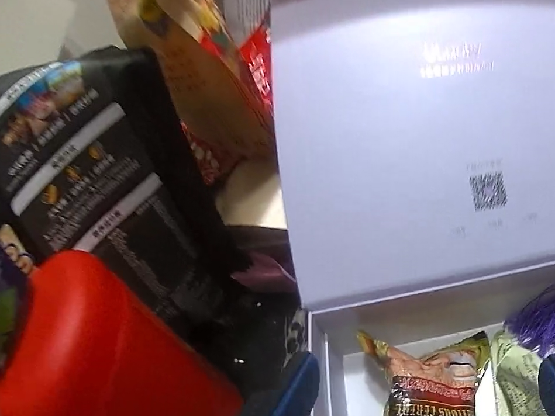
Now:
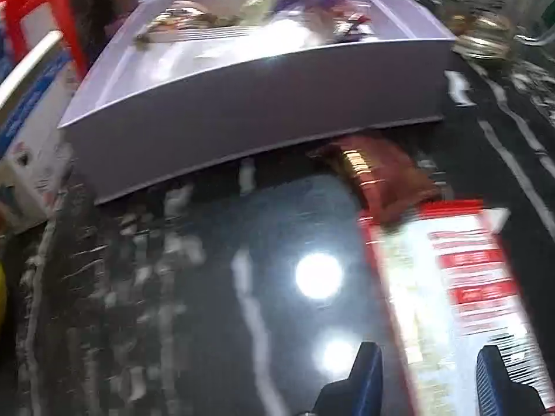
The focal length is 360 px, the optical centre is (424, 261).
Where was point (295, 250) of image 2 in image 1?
out of view
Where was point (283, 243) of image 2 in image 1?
out of view
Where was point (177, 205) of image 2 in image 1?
out of view
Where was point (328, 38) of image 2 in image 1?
out of view
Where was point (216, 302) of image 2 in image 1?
out of view
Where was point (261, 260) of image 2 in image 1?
out of view
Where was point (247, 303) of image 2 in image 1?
out of view
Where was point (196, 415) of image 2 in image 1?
out of view
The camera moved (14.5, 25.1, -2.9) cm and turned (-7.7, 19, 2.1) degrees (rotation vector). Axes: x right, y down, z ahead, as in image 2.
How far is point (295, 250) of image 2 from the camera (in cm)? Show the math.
Match in image 1: out of view, so can't triangulate
Depth by eye ≈ 15.3 cm
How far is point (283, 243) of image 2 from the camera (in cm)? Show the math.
Match in image 1: out of view, so can't triangulate
Depth by eye ≈ 15.3 cm
